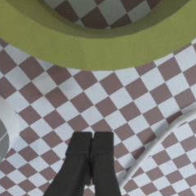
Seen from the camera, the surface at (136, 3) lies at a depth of 3.9in.
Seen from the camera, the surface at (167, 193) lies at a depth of 5.8in.
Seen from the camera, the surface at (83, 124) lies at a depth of 5.0in.
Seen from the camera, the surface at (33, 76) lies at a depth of 4.6in.
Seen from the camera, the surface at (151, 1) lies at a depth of 3.9in.
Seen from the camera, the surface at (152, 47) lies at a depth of 2.4in.
